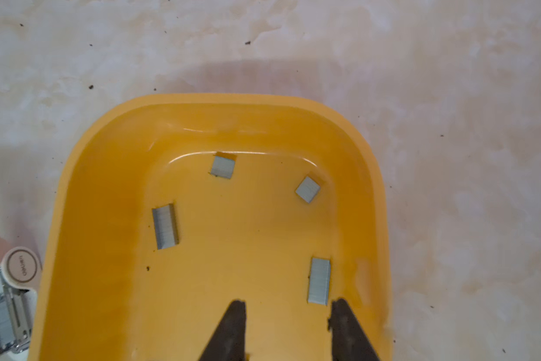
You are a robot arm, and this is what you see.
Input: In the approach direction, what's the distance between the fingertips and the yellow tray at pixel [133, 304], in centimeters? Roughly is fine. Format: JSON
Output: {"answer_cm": 7}
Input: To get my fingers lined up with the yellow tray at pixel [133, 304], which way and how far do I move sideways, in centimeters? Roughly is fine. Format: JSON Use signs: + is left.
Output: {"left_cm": 10}
